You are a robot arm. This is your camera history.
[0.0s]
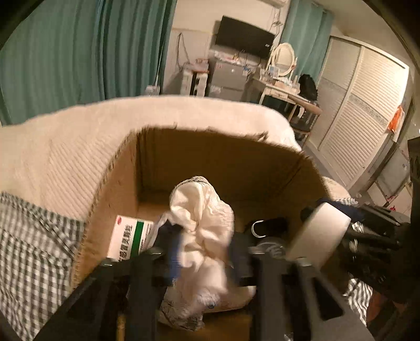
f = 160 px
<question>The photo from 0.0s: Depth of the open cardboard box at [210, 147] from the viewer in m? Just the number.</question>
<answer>0.212</answer>
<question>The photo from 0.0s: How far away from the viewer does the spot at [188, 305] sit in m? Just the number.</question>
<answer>0.075</answer>
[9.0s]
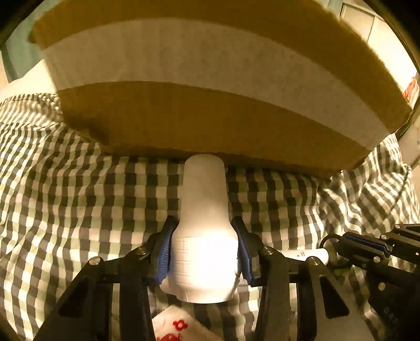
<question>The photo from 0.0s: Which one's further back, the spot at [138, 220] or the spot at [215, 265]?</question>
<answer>spot at [138, 220]</answer>
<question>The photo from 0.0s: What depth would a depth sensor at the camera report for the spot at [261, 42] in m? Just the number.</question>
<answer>1.349</answer>
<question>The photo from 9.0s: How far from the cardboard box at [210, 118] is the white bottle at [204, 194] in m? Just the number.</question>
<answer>0.046</answer>
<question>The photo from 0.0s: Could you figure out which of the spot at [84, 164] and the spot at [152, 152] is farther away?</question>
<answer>spot at [84, 164]</answer>
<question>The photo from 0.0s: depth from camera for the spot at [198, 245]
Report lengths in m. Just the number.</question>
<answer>0.093</answer>
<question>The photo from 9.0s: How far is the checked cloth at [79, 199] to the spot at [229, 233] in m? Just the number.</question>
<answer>0.128</answer>
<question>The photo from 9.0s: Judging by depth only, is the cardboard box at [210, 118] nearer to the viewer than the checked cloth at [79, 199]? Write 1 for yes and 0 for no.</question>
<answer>1</answer>
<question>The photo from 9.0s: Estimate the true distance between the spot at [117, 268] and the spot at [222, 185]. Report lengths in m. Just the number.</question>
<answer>0.082</answer>
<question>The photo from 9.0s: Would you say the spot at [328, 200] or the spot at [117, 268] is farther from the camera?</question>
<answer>spot at [328, 200]</answer>
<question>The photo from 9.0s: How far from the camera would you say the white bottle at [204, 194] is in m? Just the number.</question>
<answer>0.097</answer>
